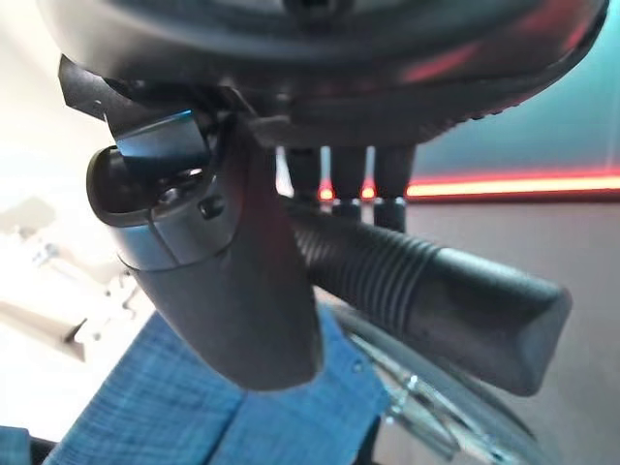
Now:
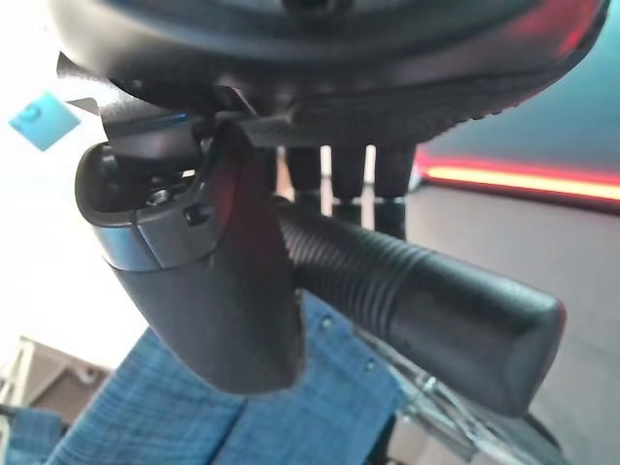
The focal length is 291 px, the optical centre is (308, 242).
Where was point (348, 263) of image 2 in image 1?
moved
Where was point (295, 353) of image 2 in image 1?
on the gripper
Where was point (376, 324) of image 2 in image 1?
on the gripper
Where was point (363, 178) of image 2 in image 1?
moved
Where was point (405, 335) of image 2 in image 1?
on the gripper
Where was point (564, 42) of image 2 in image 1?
on the gripper
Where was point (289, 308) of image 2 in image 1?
on the gripper
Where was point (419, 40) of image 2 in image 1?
on the gripper
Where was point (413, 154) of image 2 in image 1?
on the gripper
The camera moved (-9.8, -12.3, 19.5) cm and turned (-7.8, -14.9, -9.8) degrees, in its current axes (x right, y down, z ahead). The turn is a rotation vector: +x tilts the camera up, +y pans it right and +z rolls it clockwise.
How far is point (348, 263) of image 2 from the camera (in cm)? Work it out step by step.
Match in image 1: it moved, so can't triangulate
Depth by eye ≈ 8.1 cm
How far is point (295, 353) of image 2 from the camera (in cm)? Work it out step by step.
Match in image 1: it moves with the camera, so can't triangulate
Depth by eye ≈ 9.4 cm
